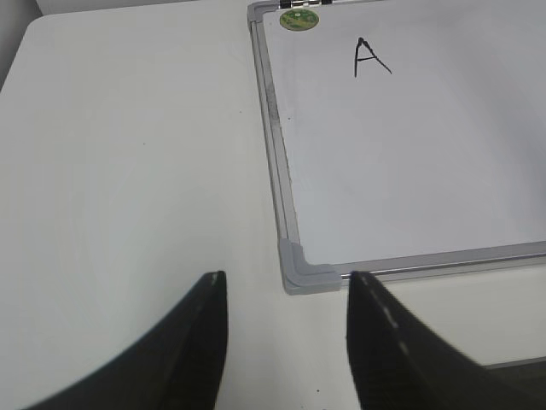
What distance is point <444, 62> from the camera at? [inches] Roughly 21.0in.
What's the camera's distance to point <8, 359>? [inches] Roughly 13.2in.
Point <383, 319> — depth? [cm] Roughly 8.9cm.
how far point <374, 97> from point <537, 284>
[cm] Roughly 25.8cm.
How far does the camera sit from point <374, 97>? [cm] Roughly 49.9cm.
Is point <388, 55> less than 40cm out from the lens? No.
